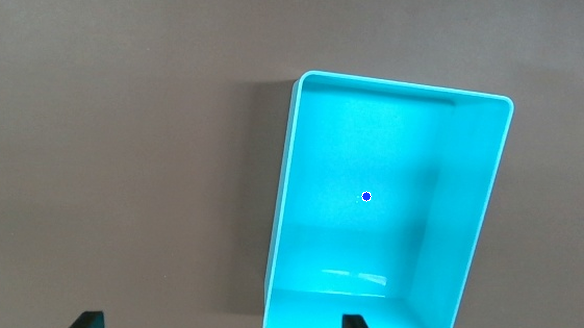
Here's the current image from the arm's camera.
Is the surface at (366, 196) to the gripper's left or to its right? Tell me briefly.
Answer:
From the hand's current position, the surface at (366, 196) is to the right.
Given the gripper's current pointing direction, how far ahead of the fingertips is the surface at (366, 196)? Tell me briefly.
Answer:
The axial distance from the jaws to the surface at (366, 196) is 15.4in.
